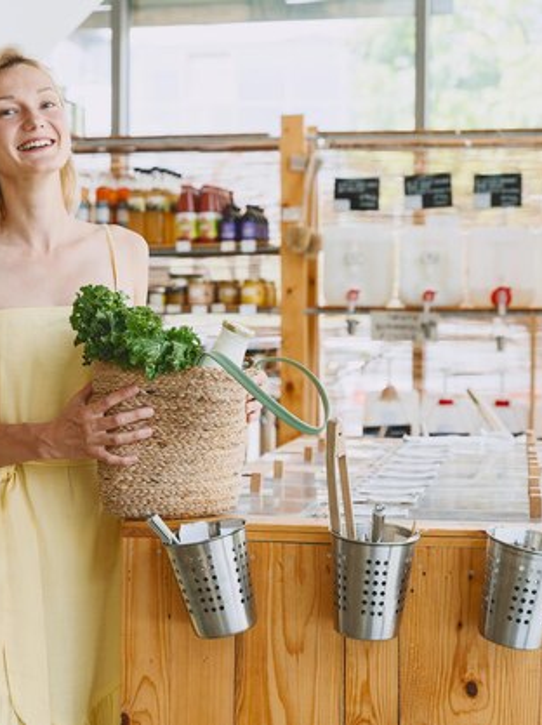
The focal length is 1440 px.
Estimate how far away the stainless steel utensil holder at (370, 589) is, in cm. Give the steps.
Edge pixels: (387, 522), (387, 641)
Physical size ≈ 15.7 cm
Size in the image = 641 − 522 = 119 px
Distance = focal length × physical size ÷ size in the image = 1440 × 15.7 ÷ 119 = 190.0 cm
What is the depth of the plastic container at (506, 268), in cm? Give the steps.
Edge pixels: (512, 226), (513, 305)
Physical size ≈ 30.2 cm
Size in the image = √((513 − 512)² + (305 − 226)²) = 79 px
Distance = focal length × physical size ÷ size in the image = 1440 × 30.2 ÷ 79 = 550.5 cm
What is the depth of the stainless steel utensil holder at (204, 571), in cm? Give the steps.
Edge pixels: (202, 520), (217, 639)
Physical size ≈ 16.3 cm
Size in the image = √((217 − 202)² + (639 − 520)²) = 120 px
Distance = focal length × physical size ÷ size in the image = 1440 × 16.3 ÷ 120 = 195.6 cm
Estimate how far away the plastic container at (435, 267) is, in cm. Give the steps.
Edge pixels: (433, 219), (433, 304)
Physical size ≈ 32.7 cm
Size in the image = 304 − 219 = 85 px
Distance = focal length × physical size ÷ size in the image = 1440 × 32.7 ÷ 85 = 554.0 cm
